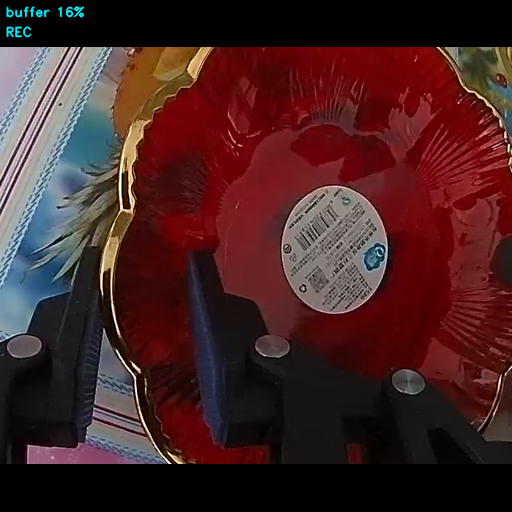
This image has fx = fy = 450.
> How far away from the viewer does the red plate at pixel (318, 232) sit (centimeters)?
15.2
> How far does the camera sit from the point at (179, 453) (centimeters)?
10.6
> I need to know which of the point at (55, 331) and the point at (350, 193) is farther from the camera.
point at (350, 193)
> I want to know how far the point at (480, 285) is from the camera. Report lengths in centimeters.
16.3
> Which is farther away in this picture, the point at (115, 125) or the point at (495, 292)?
point at (495, 292)
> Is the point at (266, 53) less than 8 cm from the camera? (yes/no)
no
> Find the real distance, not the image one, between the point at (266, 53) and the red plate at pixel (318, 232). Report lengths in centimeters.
6.0
